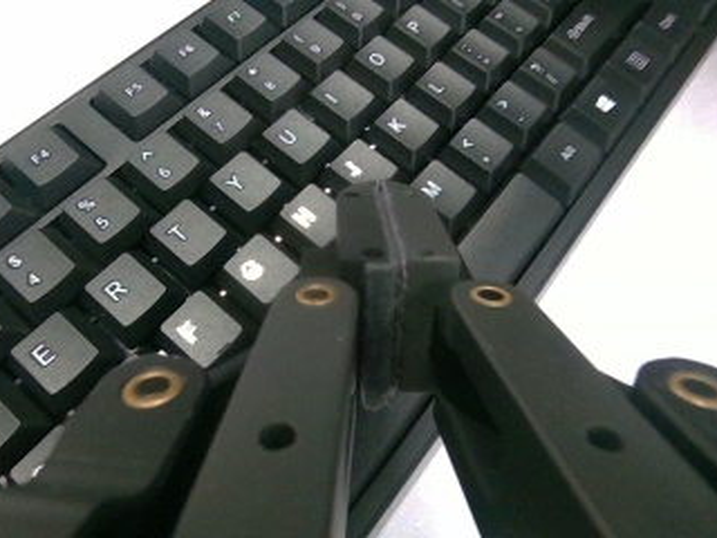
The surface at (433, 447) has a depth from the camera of 12.0 cm.
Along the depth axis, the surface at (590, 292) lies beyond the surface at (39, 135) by 2.4 cm.
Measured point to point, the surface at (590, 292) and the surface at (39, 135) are 15.4 cm apart.
